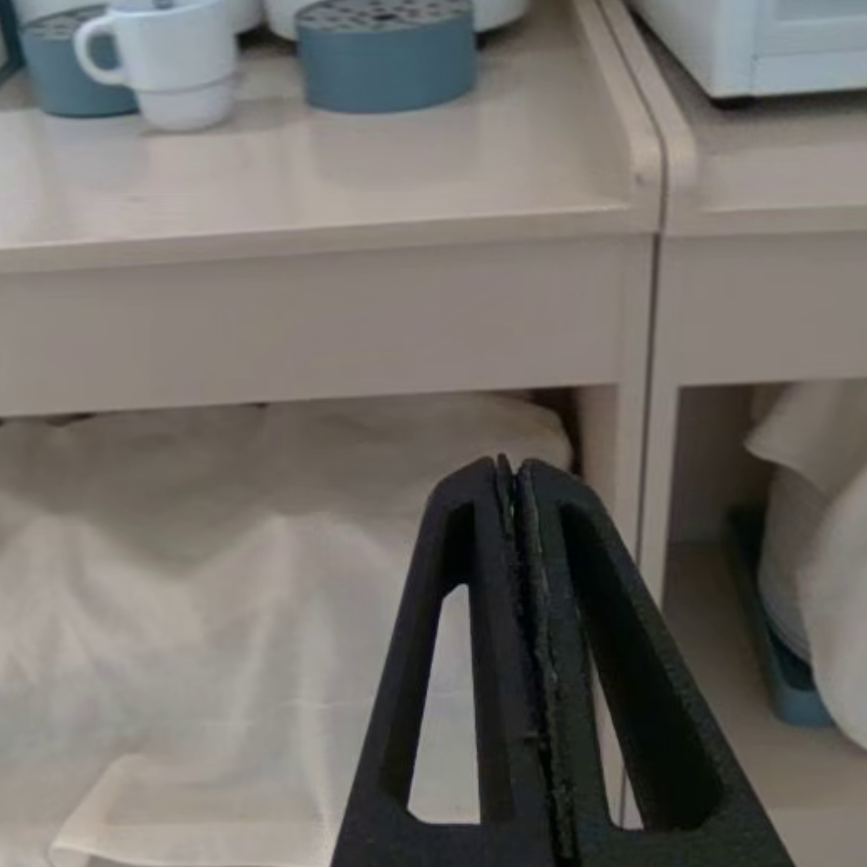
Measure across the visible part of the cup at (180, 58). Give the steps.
Physical span ≈ 9.3 cm
Edge pixels: (88, 75), (236, 48)
Apparent span = sqrt((236 - 88)^2 + (75 - 48)^2) = 150 px
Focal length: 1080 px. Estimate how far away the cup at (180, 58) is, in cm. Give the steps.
Depth = focal length * physical span / apparent span = 1080 * 9.3 / 150 = 67.0 cm
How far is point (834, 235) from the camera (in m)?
0.545
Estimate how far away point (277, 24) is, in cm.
81.1
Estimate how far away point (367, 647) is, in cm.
82.3
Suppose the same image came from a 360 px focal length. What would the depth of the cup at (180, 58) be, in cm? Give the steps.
Depth = focal length * physical span / apparent span = 360 * 9.3 / 150 = 22.3 cm
